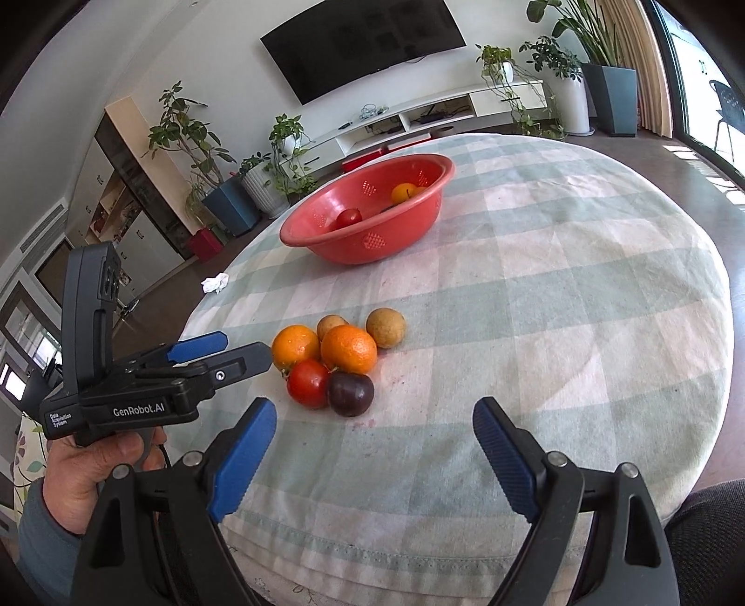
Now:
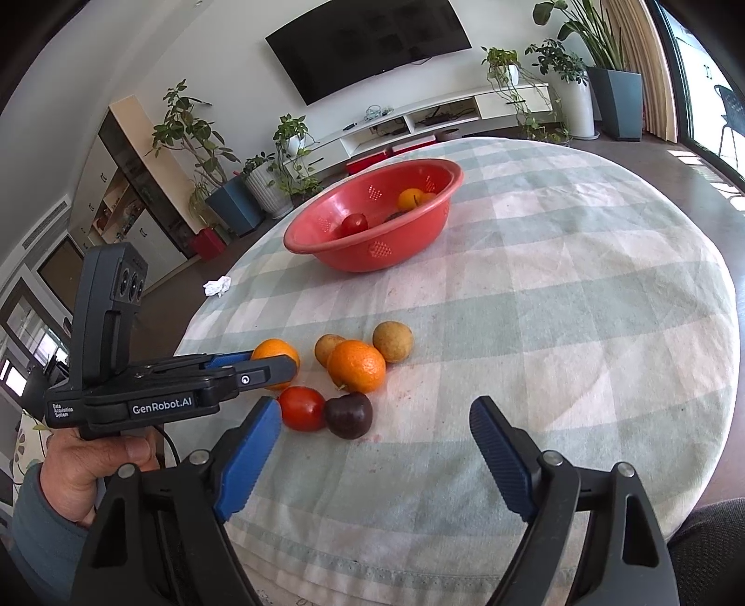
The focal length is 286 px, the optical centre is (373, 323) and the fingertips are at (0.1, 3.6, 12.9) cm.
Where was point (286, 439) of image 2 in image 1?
[284, 427]
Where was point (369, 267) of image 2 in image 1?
[363, 259]
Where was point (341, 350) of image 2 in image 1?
[332, 333]
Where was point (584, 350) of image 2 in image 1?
[574, 333]
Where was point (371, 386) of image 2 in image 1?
[362, 366]
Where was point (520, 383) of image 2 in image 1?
[512, 366]
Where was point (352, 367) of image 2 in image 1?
[342, 347]
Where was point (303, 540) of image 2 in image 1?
[300, 525]
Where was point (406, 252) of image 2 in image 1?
[399, 244]
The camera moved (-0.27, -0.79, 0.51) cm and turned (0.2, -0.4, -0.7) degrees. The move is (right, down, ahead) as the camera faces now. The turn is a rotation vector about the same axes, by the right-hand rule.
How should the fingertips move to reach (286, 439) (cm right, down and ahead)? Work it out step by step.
Same point in image 1: (284, 427)
Lens distortion: too large to triangulate
Depth ≈ 18.7 cm
Right of the camera ≈ -6.2 cm
Down from the camera ≈ 8.3 cm
Offset = (right, down, depth) - fingertips = (-6.2, 8.3, 18.7) - (0.1, 3.6, 12.9) = (-6.3, 4.7, 5.8) cm
Between the fingers? no
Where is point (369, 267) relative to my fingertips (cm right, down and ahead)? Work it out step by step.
Same point in image 1: (363, 259)
Lens distortion: small
Without the rotation = (363, 259) rotated by (-0.2, 0.4, 0.7) degrees = (366, 260)
Disparity in y = 260 - 267 = -7 px, too small to triangulate
Depth ≈ 25.7 cm
Right of the camera = (x - centre x) * depth / focal length = (369 - 373) * 25.7 / 286 = -0.4 cm
Down from the camera = (y - centre y) * depth / focal length = (267 - 323) * 25.7 / 286 = -5.0 cm
Offset = (right, down, depth) - fingertips = (-0.4, -5.0, 25.7) - (0.1, 3.6, 12.9) = (-0.5, -8.6, 12.8) cm
Between the fingers? no
